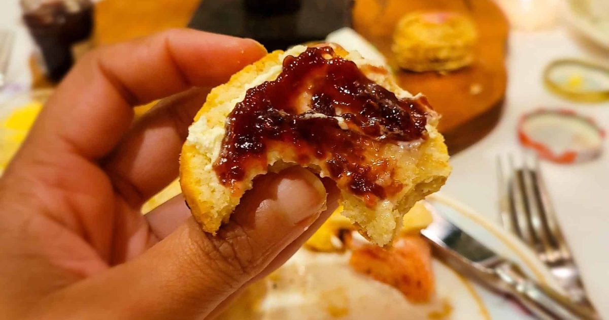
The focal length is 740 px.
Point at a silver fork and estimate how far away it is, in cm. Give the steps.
Pixel: (537, 220)
Edges: (499, 156), (590, 307)
Size in the image = √((590 − 499)² + (307 − 156)²) = 176 px
Actual size ≈ 8.5 cm
Distance = focal length × actual size ÷ size in the image = 740 × 8.5 ÷ 176 = 35.7 cm
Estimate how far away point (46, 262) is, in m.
0.272
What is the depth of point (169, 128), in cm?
32.8
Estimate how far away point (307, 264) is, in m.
0.336
